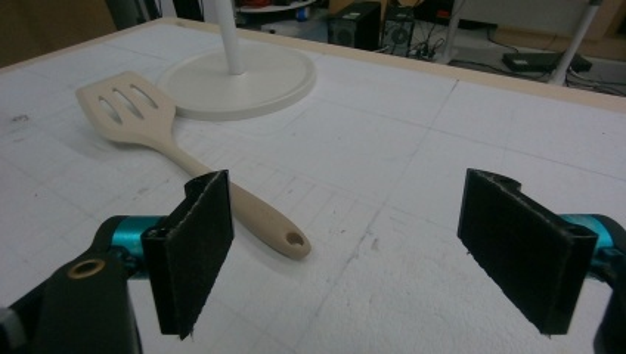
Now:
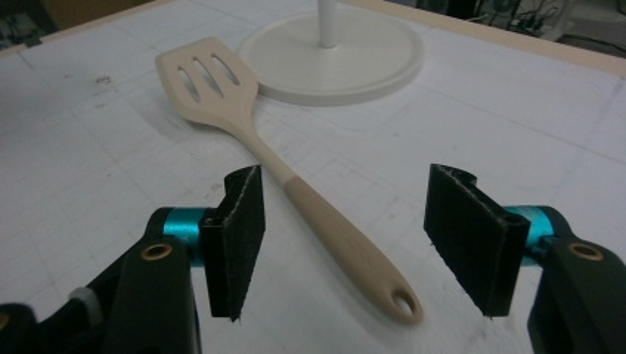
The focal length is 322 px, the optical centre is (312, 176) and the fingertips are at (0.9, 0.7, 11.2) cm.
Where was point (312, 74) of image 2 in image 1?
[223, 96]
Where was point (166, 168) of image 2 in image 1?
[93, 183]
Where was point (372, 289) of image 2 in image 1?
[272, 237]
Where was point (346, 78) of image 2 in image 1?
[252, 97]
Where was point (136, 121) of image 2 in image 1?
[60, 149]
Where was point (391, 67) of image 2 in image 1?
[289, 85]
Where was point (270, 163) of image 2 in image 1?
[190, 167]
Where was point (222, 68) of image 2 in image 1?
[141, 96]
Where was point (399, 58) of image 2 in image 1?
[295, 78]
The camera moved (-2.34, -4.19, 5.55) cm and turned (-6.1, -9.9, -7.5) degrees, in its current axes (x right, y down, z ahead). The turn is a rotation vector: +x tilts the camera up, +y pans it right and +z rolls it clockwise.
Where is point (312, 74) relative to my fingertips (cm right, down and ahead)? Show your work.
In image 1: (223, 96)
Lens distortion: small
With the camera's turn undone = (223, 96) rotated by (6.1, 9.9, 7.5) degrees = (292, 54)
Disparity in x = 292 − 312 = -20 px
Pixels from centre = 292 − 312 = -20 px
Depth = (focal length × move right − pixels from centre × move ahead) / disparity = (322 × (-2.34) − (-20) × 5.55) / (-20) = (-753.48 − (-111)) / (-20) = -642.48 / (-20) = 32.1 cm
Right of the camera = (x − centre x) × depth / focal length = (312 − 312) × 32.1 / 322 = 0.0 cm
Down from the camera = (y − centre y) × depth / focal length = (74 − 176) × 32.1 / 322 = -10.2 cm
From the fingertips = (right, down, depth) − fingertips = (0.0, -10.2, 32.1) − (0.9, 0.7, 11.2) = (-0.9, -10.9, 20.9) cm
Between the fingers? no
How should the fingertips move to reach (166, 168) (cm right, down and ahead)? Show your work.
In image 1: (93, 183)
Lens distortion: small
With the camera's turn undone = (93, 183) rotated by (6.1, 9.9, 7.5) degrees = (168, 127)
Disparity in y = 127 − 168 = -41 px
Pixels from centre = 127 − 176 = -49 px
Depth = (focal length × move down − pixels from centre × move ahead) / disparity = (322 × (-4.19) − (-49) × 5.55) / (-41) = (-1349.18 − (-271.95)) / (-41) = -1077.23 / (-41) = 26.3 cm
Right of the camera = (x − centre x) × depth / focal length = (166 − 312) × 26.3 / 322 = -11.9 cm
Down from the camera = (y − centre y) × depth / focal length = (168 − 176) × 26.3 / 322 = -0.7 cm
From the fingertips = (right, down, depth) − fingertips = (-11.9, -0.7, 26.3) − (0.9, 0.7, 11.2) = (-12.8, -1.4, 15.1) cm
Between the fingers? no
